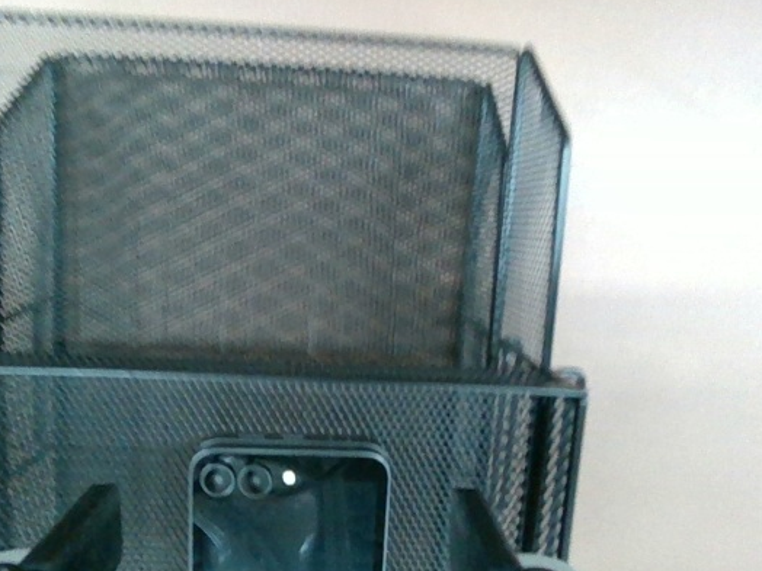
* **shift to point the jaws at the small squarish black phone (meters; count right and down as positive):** -0.002, 0.022
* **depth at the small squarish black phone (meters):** 0.202
